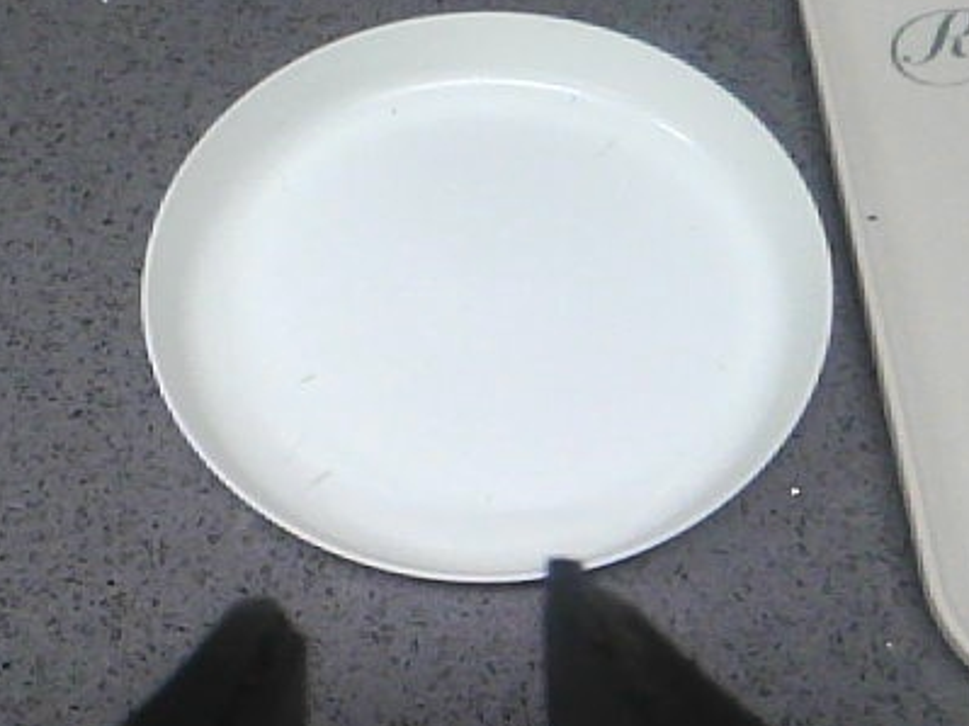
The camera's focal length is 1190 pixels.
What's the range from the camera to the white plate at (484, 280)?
34.4 cm.

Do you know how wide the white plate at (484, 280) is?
18.3 cm.

